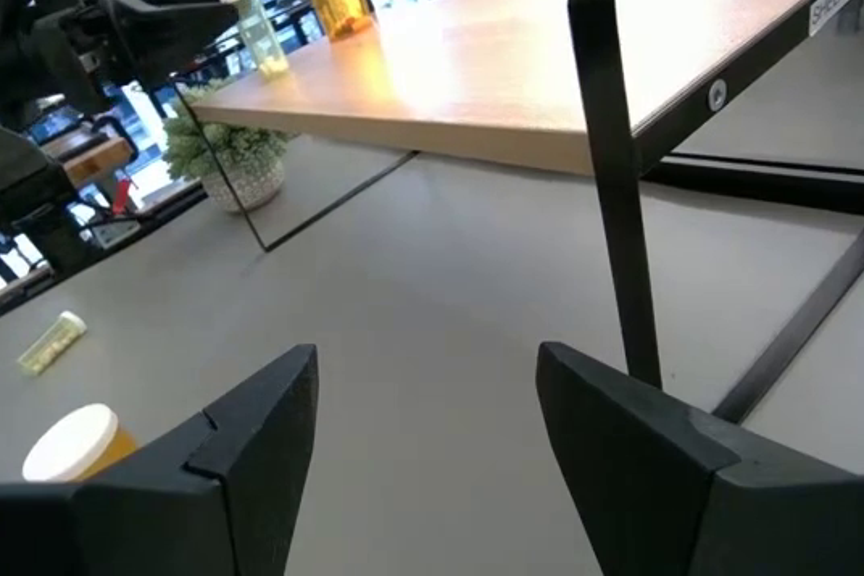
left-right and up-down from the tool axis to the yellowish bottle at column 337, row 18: left by 2.1 inches / up by 4.2 inches
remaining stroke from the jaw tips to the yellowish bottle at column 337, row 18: 14.4 inches
